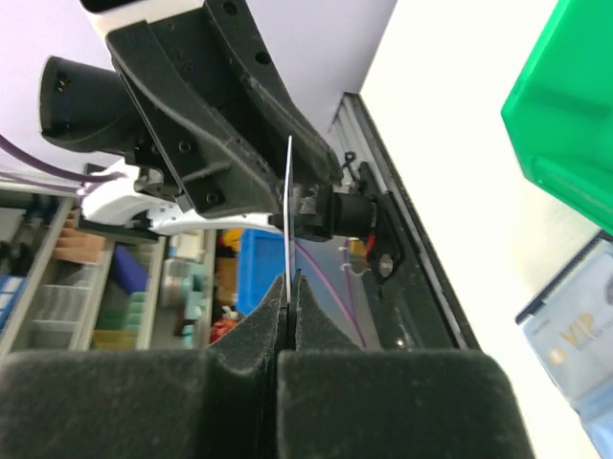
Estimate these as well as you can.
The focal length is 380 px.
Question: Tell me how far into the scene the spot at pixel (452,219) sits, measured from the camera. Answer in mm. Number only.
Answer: 391

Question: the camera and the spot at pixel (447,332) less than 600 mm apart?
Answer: yes

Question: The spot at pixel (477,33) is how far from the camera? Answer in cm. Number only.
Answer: 38.2

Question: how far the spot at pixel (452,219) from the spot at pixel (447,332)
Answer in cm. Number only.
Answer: 11.6

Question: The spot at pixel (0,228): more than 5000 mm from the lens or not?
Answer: no

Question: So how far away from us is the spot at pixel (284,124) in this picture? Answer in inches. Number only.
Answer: 6.7

